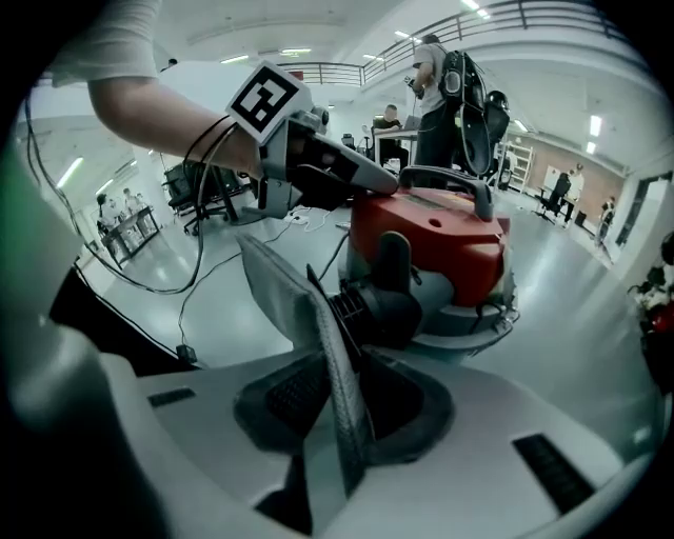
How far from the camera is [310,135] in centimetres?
12.4

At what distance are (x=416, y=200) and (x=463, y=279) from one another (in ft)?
0.369

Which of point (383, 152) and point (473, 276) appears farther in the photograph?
point (383, 152)

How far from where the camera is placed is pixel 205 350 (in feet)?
1.548

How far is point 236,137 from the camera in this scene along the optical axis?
136 mm

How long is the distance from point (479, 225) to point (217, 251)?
4.551 feet

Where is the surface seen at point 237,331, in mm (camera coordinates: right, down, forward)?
(-418, 260, 543)

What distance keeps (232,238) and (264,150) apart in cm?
132.7

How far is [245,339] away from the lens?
51.9 centimetres

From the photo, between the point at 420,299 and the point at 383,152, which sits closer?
the point at 420,299

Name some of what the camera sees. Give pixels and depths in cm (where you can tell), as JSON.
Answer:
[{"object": "dust bag", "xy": [281, 293]}, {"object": "vacuum cleaner", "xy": [443, 237], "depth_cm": 12.5}]

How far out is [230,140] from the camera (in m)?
0.137

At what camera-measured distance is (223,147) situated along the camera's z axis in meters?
0.142

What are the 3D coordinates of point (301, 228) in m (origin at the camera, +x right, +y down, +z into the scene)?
(-0.300, -0.279, 1.148)

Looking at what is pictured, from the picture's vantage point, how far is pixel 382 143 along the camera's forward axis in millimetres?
2129

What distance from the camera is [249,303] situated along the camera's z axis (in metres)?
0.645

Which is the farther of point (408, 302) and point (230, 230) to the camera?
point (230, 230)

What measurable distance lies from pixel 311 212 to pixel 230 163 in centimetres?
128.6
